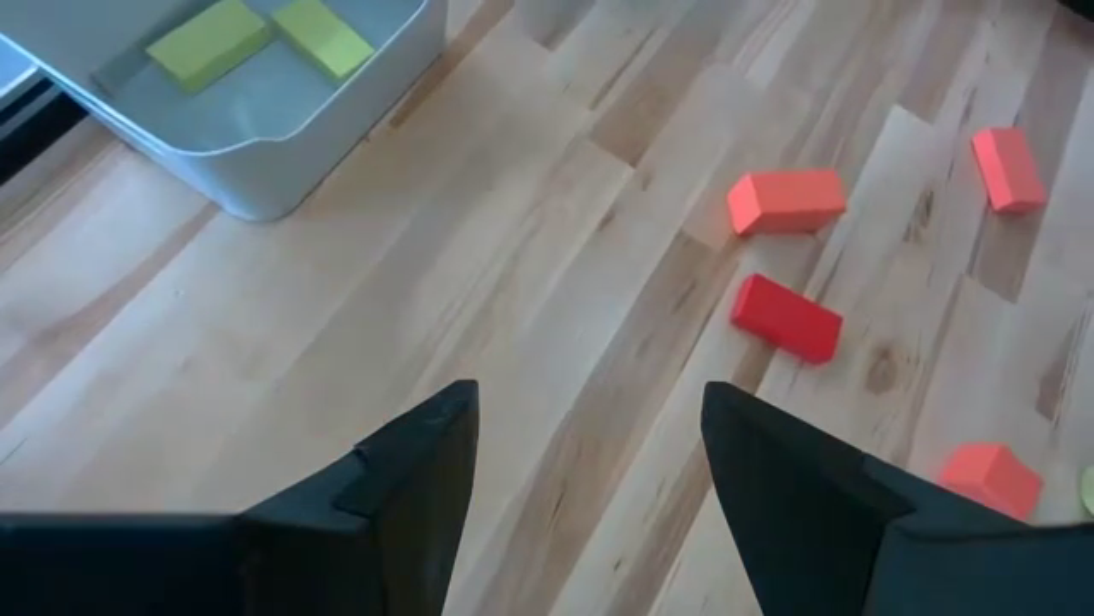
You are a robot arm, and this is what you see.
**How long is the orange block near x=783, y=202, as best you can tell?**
2.7 inches

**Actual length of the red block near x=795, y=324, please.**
2.5 inches

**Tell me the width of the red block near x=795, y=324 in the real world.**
1.3 inches

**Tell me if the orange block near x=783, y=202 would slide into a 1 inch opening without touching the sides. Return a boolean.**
false

